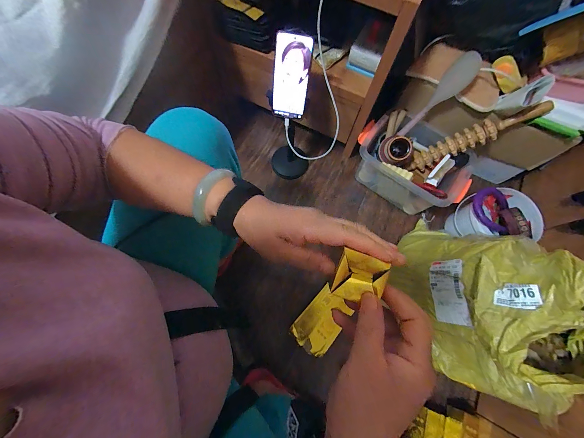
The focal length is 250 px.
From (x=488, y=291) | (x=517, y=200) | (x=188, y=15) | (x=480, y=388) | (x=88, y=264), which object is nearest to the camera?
(x=88, y=264)

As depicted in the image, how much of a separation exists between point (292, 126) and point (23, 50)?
603mm

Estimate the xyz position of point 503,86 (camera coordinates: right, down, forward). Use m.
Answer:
(0.484, -0.302, 0.570)

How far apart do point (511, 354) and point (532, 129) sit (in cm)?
53.8

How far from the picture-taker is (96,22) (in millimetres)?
406

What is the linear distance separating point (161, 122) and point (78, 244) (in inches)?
8.33

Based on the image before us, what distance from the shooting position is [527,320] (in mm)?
363

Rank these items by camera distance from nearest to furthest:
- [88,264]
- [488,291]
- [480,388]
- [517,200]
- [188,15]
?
[88,264], [488,291], [480,388], [188,15], [517,200]

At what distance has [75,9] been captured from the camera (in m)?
0.384

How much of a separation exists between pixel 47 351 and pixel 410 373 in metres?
0.241

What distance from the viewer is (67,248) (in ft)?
0.635

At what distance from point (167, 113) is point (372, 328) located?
362 millimetres

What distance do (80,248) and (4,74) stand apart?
34.1 centimetres

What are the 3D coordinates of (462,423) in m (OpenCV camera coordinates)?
(0.370, 0.444, 0.541)

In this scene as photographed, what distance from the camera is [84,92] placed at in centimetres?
41.0

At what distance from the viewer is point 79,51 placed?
1.309ft

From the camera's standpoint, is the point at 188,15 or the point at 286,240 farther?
the point at 188,15

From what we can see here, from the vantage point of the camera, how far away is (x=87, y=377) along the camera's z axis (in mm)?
173

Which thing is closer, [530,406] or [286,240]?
[286,240]

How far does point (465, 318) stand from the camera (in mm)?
471

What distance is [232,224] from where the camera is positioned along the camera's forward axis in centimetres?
26.2

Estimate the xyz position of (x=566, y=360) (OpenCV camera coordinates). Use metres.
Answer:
(0.476, 0.247, 0.432)

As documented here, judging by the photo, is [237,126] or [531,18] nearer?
[531,18]
